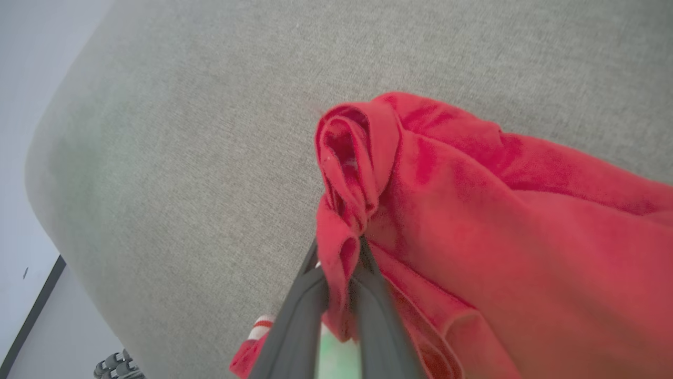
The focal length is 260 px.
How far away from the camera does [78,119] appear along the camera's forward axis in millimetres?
271

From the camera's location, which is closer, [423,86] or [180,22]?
[423,86]

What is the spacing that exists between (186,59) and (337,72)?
149 millimetres

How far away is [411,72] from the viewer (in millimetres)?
149

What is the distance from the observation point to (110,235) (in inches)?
8.41

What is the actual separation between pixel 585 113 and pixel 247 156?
183mm

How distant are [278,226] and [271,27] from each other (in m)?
0.16

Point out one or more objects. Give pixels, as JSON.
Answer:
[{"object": "garment", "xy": [473, 210]}]

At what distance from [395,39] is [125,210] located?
0.24 m

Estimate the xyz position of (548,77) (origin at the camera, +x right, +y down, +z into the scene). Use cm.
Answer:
(10.5, -5.5, 12.5)

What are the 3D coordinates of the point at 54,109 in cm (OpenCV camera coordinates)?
(-34.7, -9.8, 30.5)

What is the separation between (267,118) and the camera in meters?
0.17

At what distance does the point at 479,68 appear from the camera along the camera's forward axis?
0.14 meters

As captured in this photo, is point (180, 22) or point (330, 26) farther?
point (180, 22)

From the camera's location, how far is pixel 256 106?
180mm

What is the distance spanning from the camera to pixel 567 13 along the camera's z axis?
133 millimetres

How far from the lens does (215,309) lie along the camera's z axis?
159mm

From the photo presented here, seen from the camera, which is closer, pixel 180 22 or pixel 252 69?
pixel 252 69
